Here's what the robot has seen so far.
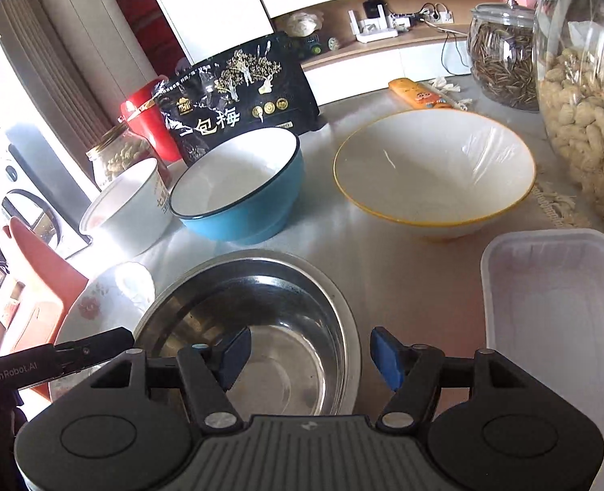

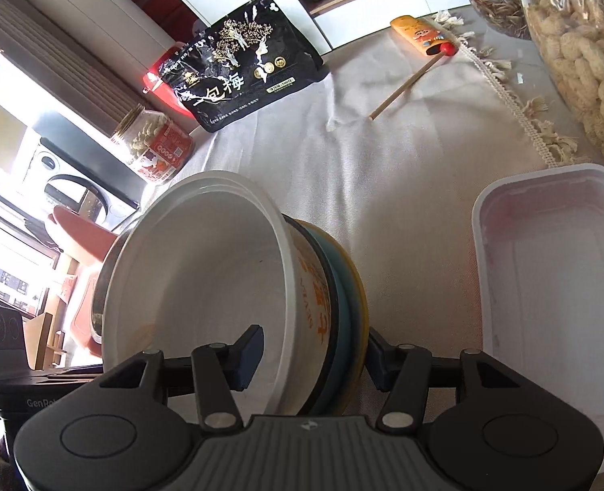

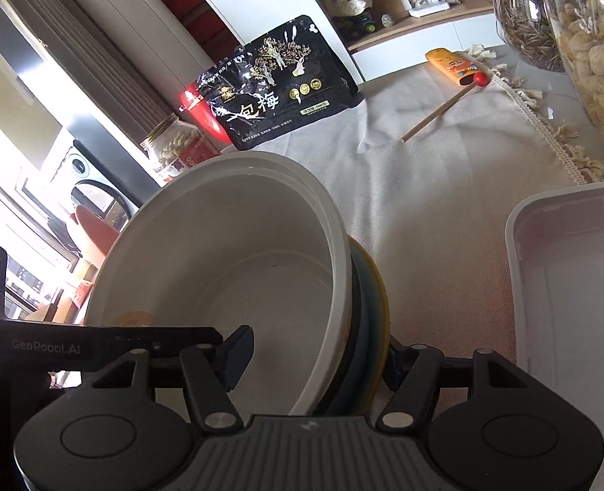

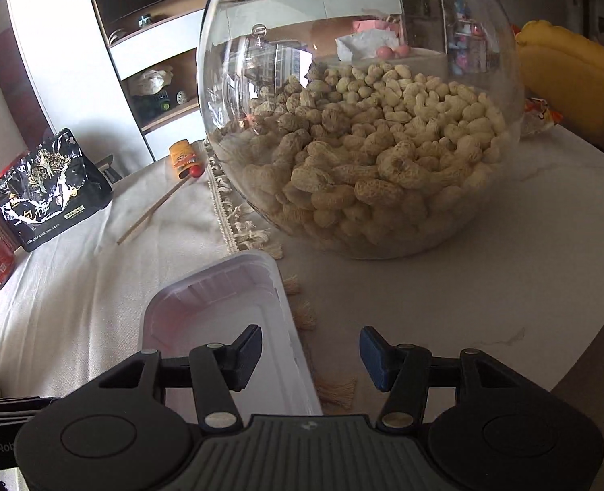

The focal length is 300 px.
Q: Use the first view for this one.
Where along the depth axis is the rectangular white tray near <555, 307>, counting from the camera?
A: 0.151 m
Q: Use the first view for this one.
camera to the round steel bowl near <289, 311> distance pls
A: 0.206 m
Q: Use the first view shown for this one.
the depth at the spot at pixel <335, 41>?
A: 1.365 m
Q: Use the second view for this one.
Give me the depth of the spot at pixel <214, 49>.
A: 0.370 m
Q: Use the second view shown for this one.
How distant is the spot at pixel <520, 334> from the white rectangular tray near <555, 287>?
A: 0.039 m
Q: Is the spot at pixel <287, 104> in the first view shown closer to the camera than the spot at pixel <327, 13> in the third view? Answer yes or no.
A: Yes
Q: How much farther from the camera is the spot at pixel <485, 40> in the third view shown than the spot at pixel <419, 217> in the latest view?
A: 0.883 m
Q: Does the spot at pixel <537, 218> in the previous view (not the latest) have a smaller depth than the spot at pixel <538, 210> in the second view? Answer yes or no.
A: Yes
